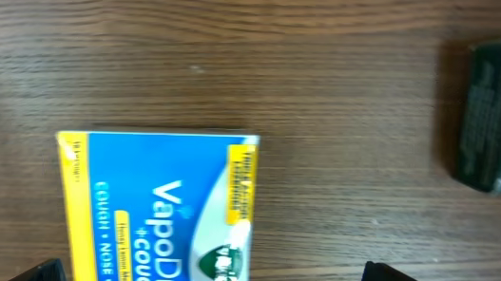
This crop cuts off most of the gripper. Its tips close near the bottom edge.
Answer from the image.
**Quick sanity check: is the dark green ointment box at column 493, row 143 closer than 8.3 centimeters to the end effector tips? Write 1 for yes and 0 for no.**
0

